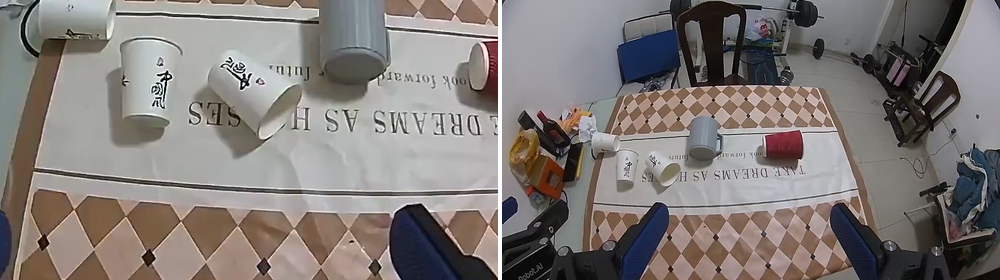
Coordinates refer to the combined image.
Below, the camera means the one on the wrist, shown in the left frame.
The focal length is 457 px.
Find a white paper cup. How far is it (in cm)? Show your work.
Location: (151, 82)
Edges: (137, 123), (152, 37)
Span in pixels = √((152 − 137)² + (123 − 37)²) = 87 px
True span ≈ 9.9 cm
Depth = focal length × true span / span in pixels = 457 × 9.9 / 87 = 52.0 cm
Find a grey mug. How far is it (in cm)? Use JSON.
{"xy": [353, 30], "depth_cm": 50.0}
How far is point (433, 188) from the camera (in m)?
0.48
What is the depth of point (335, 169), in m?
0.50
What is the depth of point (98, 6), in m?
0.57
